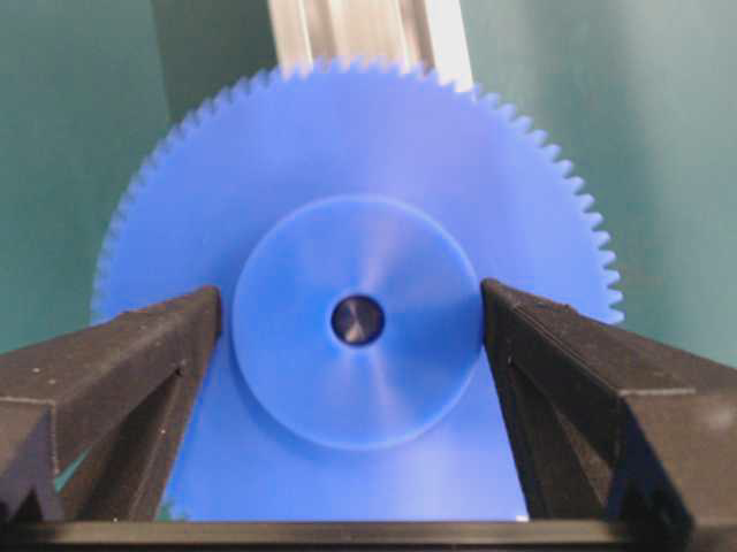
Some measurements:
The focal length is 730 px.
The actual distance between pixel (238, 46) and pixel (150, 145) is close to 3.9 cm.
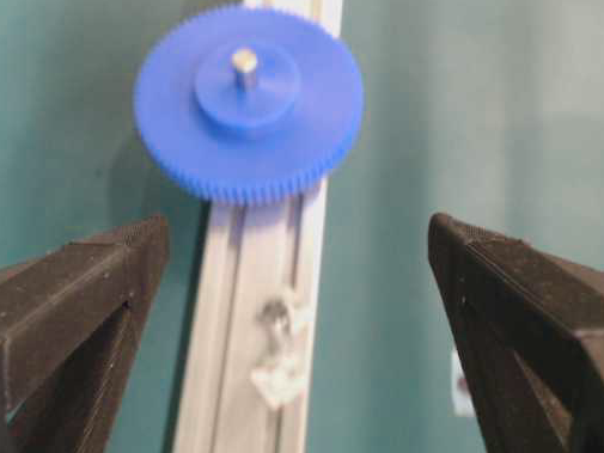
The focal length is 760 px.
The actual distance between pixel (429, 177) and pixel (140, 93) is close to 16.8 cm.
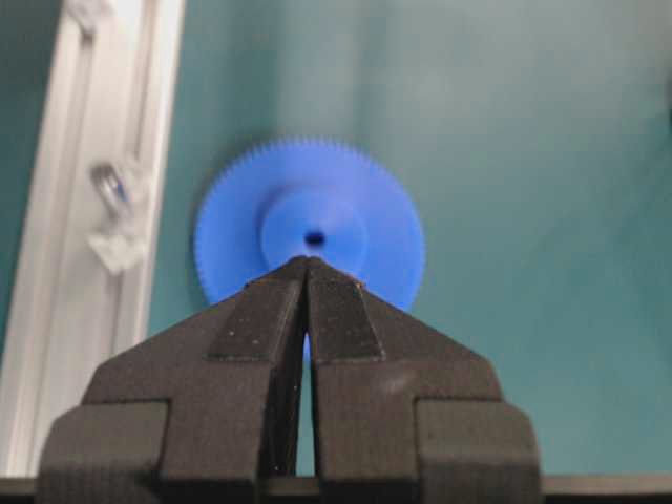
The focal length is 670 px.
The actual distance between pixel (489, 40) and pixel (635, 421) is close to 24.6 cm.
